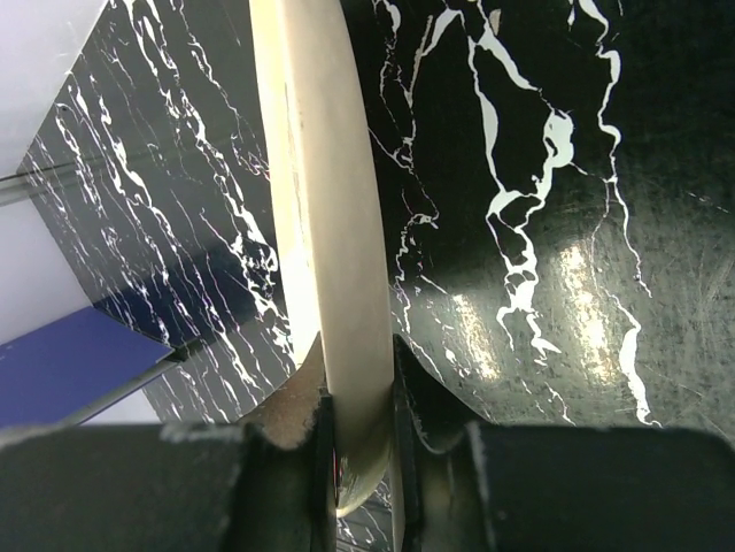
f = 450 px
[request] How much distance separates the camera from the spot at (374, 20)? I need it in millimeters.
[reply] 193mm
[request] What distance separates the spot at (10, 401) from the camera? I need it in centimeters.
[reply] 51.0cm
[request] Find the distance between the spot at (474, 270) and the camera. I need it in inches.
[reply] 8.6in
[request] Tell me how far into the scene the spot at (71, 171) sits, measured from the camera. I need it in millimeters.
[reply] 502mm
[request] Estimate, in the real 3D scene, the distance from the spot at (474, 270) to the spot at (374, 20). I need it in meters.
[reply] 0.121m
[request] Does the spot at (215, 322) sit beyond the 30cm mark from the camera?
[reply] yes
